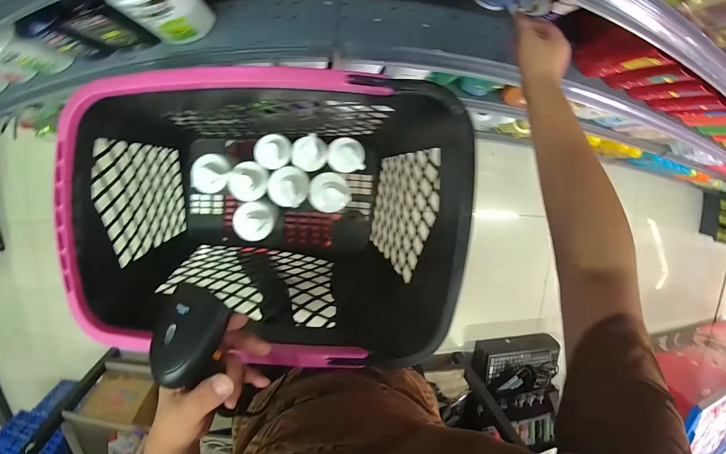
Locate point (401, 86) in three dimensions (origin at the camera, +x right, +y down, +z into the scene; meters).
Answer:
(0.047, -0.165, 0.403)

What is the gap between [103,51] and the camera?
409 mm

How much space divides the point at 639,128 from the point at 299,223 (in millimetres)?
1008

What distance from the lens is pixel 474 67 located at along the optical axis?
567 millimetres

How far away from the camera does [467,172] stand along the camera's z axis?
0.44 metres

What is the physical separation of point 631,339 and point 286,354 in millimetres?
408

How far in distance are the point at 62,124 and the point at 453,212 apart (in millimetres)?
544

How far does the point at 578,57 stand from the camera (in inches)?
21.11

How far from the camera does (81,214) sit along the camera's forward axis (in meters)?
0.41

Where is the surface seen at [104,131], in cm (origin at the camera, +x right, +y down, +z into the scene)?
(-44.2, -18.0, 49.6)

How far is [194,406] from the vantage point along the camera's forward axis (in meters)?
0.25

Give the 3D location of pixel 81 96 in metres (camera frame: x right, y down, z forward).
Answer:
(-0.368, -0.189, 0.354)

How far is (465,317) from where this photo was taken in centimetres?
163.4

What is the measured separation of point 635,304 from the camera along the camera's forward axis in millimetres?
277

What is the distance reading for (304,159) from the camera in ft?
2.11

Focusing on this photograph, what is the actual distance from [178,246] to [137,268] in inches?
6.94
